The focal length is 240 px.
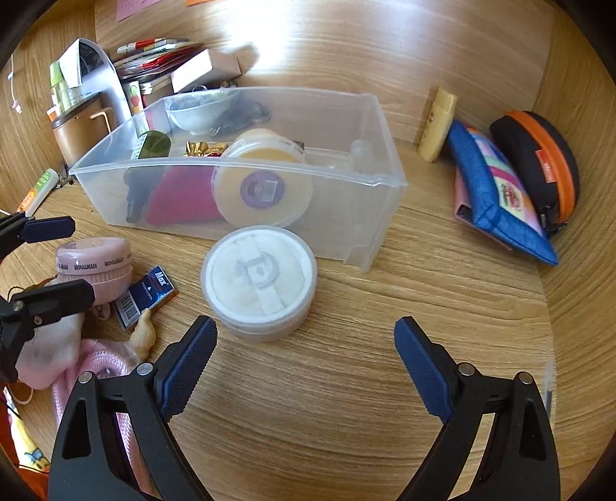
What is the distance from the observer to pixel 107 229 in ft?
0.583

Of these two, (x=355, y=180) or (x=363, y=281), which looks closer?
(x=355, y=180)

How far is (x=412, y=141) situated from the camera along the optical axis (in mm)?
295

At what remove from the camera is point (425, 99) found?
239mm

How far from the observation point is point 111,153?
0.533 feet

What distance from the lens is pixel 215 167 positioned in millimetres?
112

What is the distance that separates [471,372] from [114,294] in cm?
19.0

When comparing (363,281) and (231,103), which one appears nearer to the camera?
(363,281)

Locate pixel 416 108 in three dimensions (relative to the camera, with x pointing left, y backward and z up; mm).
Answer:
(-154, -254, 203)

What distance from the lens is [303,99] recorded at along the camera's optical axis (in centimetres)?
20.7

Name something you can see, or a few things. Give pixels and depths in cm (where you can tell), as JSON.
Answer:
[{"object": "blue Max box", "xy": [146, 297], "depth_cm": 13.4}, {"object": "cream jar", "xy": [262, 189], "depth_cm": 12.1}, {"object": "yellow tube", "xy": [437, 127], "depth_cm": 22.4}, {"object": "pink round case", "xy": [94, 266]}, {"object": "clear plastic bin", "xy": [385, 154]}, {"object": "black-orange case", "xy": [539, 162]}]

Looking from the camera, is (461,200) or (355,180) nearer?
(355,180)

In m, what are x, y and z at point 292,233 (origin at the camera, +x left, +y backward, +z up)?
(0.007, -0.144, 0.014)

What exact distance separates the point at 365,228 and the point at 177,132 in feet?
0.920

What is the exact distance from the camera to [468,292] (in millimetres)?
157

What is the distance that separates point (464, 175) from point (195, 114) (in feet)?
1.019

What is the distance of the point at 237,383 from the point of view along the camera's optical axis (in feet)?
0.380

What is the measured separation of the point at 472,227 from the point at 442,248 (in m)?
0.063
